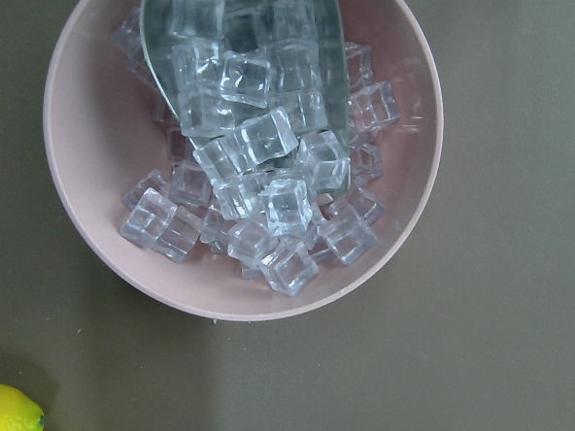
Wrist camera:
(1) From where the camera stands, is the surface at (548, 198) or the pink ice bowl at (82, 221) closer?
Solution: the pink ice bowl at (82, 221)
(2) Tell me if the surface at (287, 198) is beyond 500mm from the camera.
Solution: no
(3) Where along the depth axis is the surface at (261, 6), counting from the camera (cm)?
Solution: 23.0cm
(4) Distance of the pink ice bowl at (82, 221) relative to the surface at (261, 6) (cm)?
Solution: 14.3cm
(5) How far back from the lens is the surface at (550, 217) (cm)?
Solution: 33.0cm
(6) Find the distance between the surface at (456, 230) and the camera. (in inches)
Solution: 13.0in
